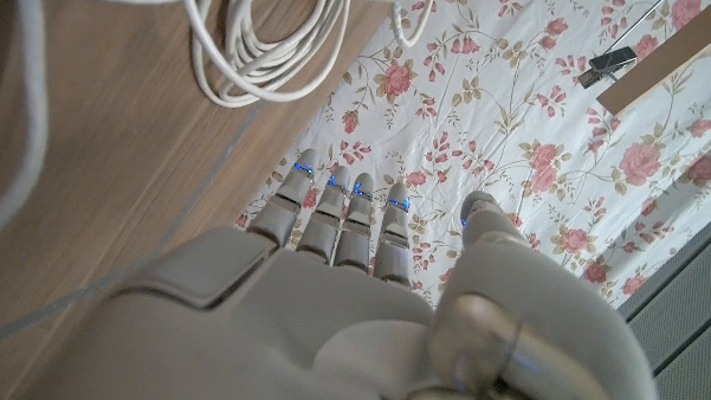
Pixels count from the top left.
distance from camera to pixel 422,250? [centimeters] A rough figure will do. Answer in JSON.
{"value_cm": 63}
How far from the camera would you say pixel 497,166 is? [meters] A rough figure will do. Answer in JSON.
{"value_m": 0.59}
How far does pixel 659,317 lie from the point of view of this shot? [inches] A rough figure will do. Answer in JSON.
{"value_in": 43}
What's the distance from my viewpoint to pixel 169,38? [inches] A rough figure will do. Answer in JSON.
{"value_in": 6}
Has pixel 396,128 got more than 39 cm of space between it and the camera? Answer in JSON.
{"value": true}
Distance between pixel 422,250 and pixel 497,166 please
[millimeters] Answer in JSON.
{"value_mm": 246}
